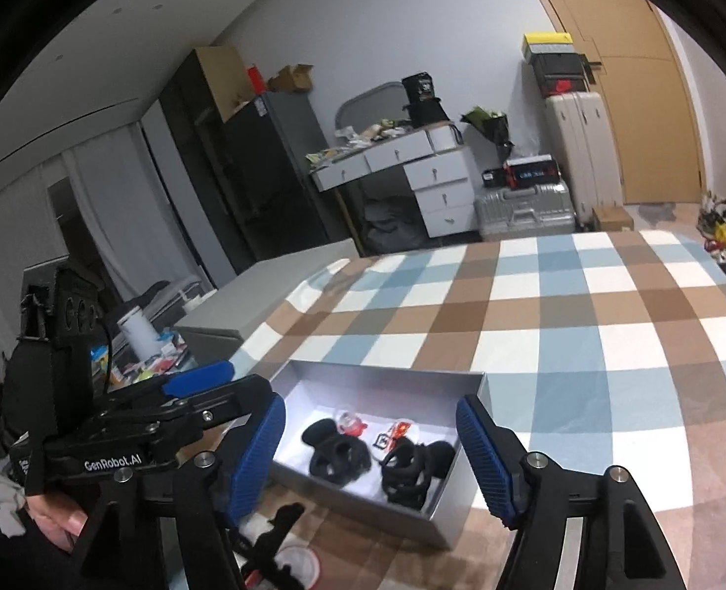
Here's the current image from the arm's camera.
please estimate depth for pixel (515,373)
around 23cm
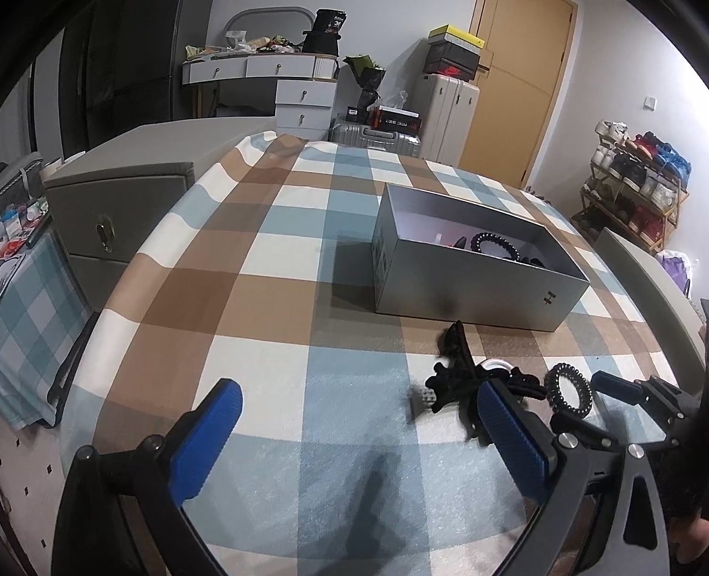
please estimate depth for pixel (547,207)
around 56cm
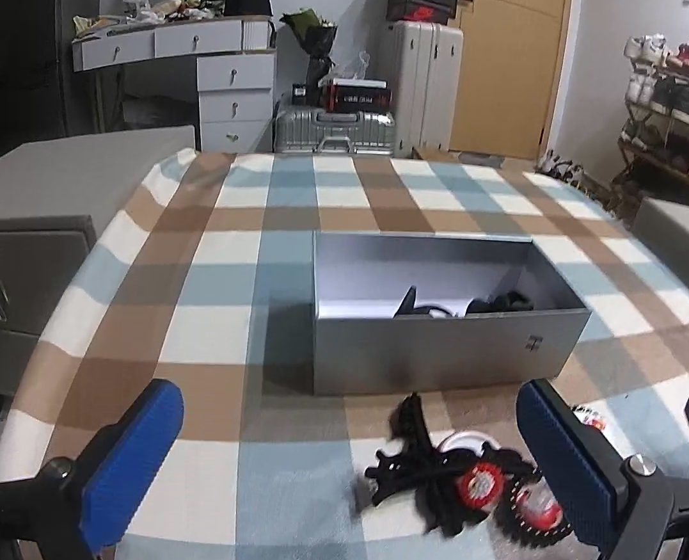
please estimate depth for pixel (531,344)
around 23cm
